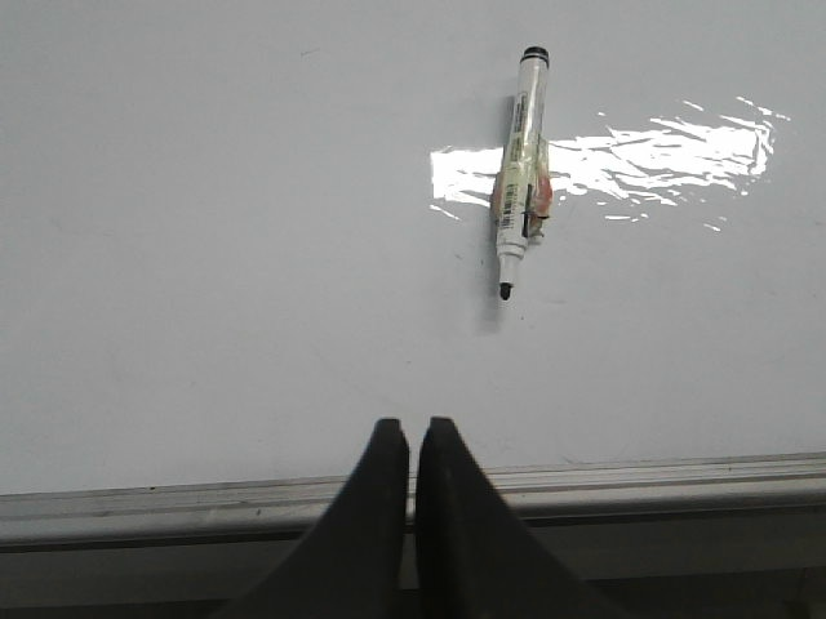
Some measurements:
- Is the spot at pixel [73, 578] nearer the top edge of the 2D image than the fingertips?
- no
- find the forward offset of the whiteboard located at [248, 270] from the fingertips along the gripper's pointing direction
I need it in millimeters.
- around 200mm
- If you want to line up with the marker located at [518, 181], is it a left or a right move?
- right
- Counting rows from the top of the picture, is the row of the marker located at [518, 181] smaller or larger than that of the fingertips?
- smaller
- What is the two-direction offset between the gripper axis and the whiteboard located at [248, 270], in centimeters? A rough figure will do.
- left 8cm, down 3cm
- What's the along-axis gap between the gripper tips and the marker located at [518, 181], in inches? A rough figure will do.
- around 8in
